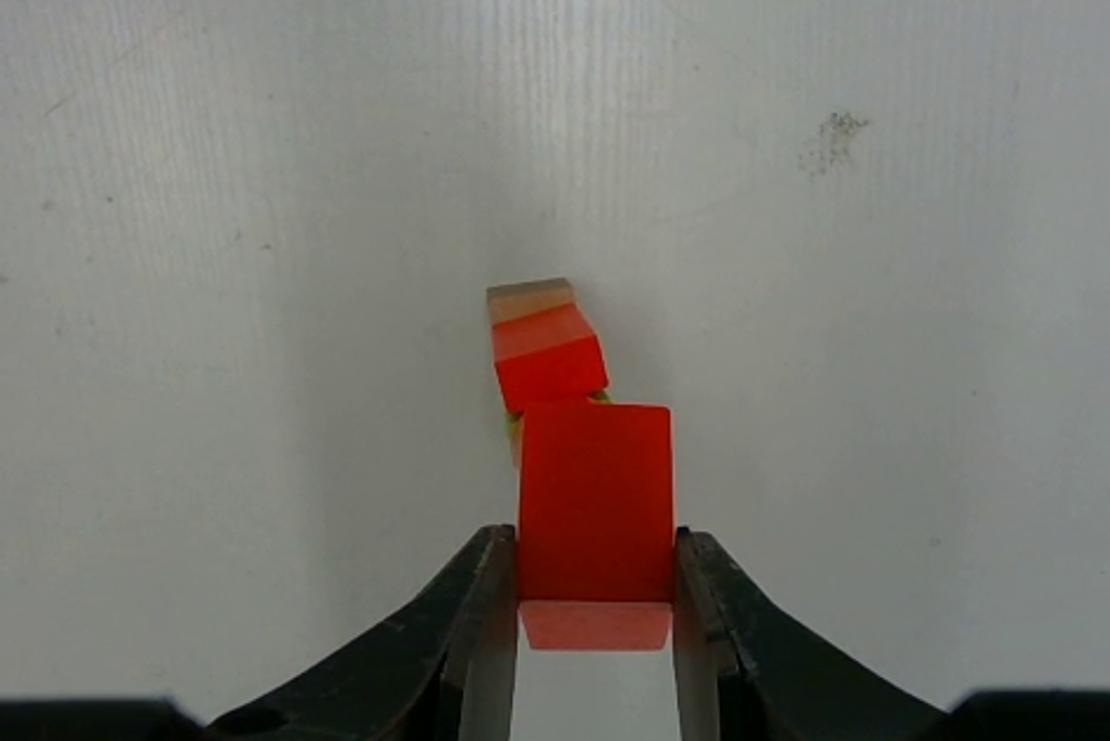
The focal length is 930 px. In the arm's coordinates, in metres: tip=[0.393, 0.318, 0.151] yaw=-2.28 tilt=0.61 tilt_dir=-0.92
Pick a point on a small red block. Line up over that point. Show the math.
Small red block: at (598, 502)
Spot straight below the gripper: (594, 549)
Offset right in the picture ≈ 0.001 m
Offset up in the picture ≈ 0.008 m
Picture right, in the arm's axes = (cos(yaw), sin(yaw)) = (cos(-2.28), sin(-2.28)) = (-0.651, -0.759)
Picture up, in the arm's axes = (-sin(yaw), cos(yaw)) = (0.759, -0.651)
Move = offset right · picture right + offset up · picture up = 0.001 · (-0.651, -0.759) + 0.008 · (0.759, -0.651) = (0.005, -0.006) m
Target = tip + move = (0.393, 0.318) + (0.005, -0.006) = (0.398, 0.312) m
Distance to move = √(0.005² + (-0.006)²) = 0.008 m
Already lined up (within 0.02 m)? 0.008 < 0.02, so yes
